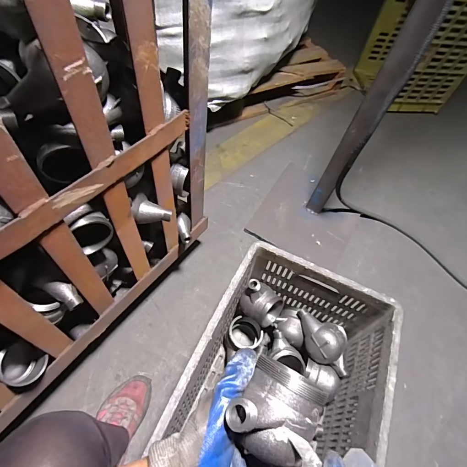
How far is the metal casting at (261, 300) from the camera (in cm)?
71.5
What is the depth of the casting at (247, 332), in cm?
75.2
